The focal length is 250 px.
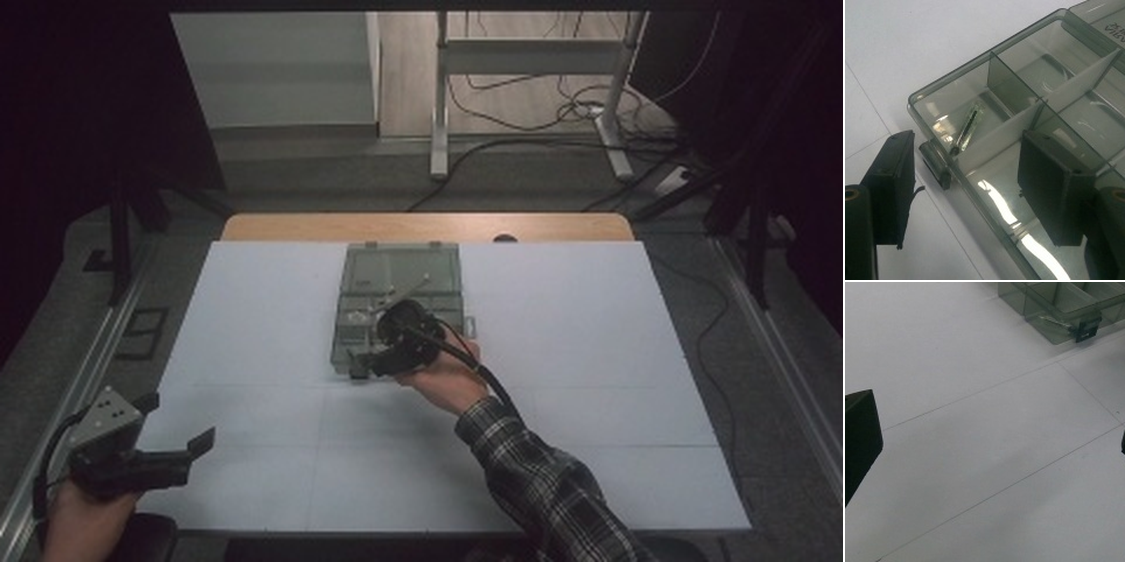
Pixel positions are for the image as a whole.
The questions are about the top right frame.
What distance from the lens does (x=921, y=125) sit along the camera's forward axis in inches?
5.65

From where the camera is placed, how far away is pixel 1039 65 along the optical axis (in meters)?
0.21

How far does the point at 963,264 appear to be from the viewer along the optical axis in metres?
0.15

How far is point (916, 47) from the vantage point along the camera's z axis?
21.9 centimetres

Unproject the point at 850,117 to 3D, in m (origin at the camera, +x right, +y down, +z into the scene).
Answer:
(-0.106, -0.018, 0.186)

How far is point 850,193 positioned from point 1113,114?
18.8 cm

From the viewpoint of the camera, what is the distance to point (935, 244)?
0.15 m

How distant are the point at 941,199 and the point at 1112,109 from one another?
0.14 m

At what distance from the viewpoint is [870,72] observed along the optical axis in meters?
0.20

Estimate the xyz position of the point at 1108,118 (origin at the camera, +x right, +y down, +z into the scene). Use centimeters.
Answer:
(8.6, -1.5, 19.7)

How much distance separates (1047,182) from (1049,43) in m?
0.16

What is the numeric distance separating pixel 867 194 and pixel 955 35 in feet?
0.64

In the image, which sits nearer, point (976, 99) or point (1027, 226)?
point (1027, 226)

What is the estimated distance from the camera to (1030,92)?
0.520 feet

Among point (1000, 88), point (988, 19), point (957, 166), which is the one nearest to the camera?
point (957, 166)

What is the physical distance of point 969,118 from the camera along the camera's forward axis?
7.13 inches

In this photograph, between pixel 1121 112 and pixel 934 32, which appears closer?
pixel 1121 112
